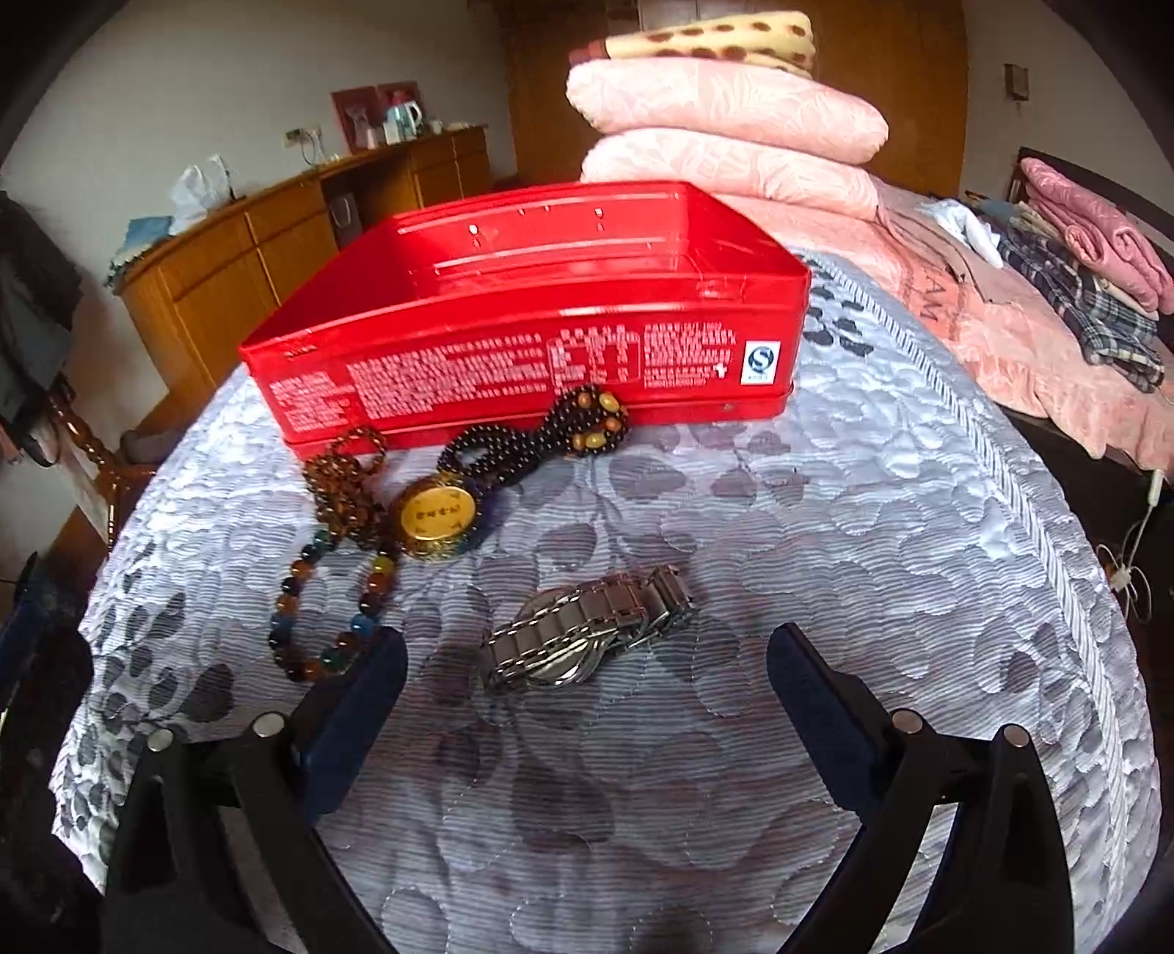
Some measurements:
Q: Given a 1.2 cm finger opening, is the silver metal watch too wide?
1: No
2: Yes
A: 2
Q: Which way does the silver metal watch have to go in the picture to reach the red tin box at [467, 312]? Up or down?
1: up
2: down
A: 1
